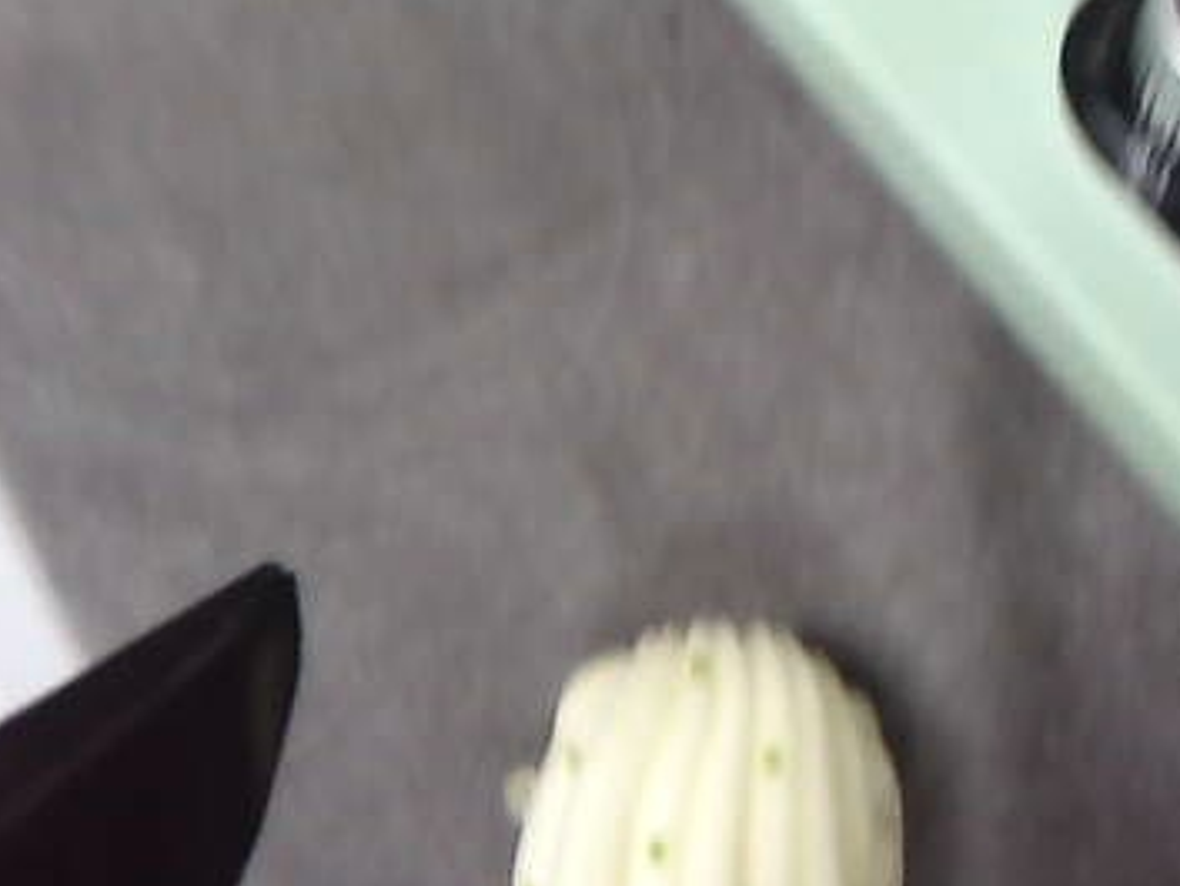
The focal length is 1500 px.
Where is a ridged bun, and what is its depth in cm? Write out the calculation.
Position in the image: (706, 824)
Edge pixels: (519, 837), (904, 837)
Size in pixels = 904 − 519 = 385 px
Real size ≈ 5.3 cm
Depth = focal length × real size ÷ size in pixels = 1500 × 5.3 ÷ 385 = 20.6 cm
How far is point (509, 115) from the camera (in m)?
0.280
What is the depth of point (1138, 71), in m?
0.199
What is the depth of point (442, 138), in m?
0.279
